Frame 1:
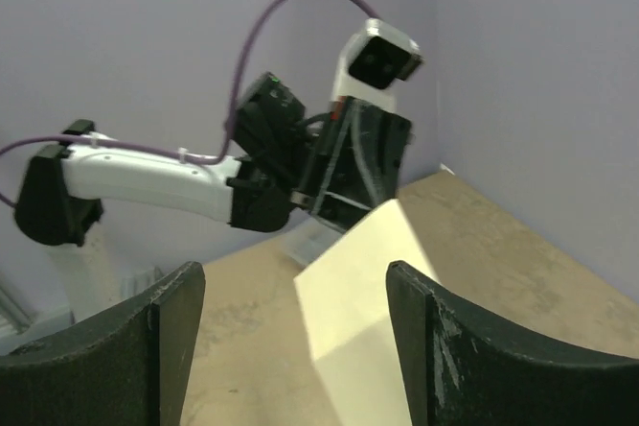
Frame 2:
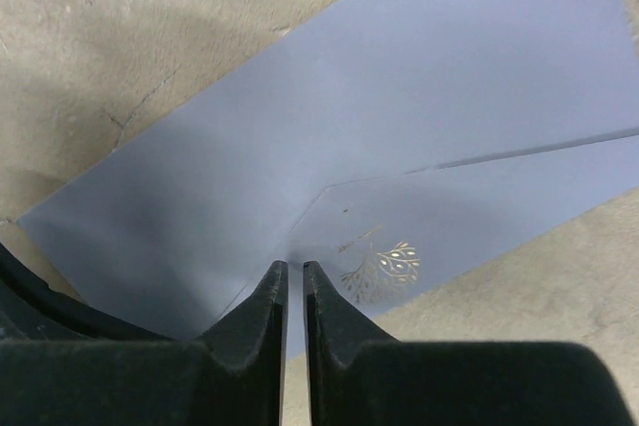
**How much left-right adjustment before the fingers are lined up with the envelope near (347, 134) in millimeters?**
right by 19

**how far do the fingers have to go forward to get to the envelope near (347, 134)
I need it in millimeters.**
43

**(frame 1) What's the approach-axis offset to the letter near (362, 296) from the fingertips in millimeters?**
62

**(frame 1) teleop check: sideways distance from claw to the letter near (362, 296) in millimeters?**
right by 40

